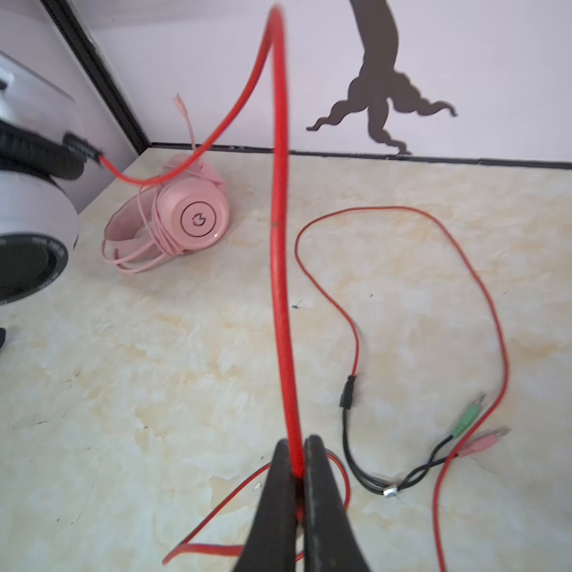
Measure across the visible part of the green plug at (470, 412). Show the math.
Real size ≈ 4.5 cm
Opposite edges: (457, 437), (482, 393)
Size in pixels = √((482 - 457)² + (437 - 393)²) = 51 px
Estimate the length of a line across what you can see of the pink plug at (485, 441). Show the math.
Real size ≈ 4.9 cm
Opposite edges: (456, 454), (508, 432)
Size in pixels = √((508 - 456)² + (454 - 432)²) = 56 px
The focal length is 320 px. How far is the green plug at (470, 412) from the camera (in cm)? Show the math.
Distance = focal length · real size / size in pixels = 320 · 4.5 / 51 = 28.2 cm
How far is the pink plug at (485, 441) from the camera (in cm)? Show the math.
Distance = focal length · real size / size in pixels = 320 · 4.9 / 56 = 28.0 cm
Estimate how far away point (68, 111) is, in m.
0.222
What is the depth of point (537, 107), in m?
0.441
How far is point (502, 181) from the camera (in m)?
0.444
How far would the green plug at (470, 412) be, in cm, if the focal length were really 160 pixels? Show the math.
Distance = focal length · real size / size in pixels = 160 · 4.5 / 51 = 14.1 cm
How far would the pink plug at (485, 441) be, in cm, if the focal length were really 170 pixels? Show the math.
Distance = focal length · real size / size in pixels = 170 · 4.9 / 56 = 14.9 cm
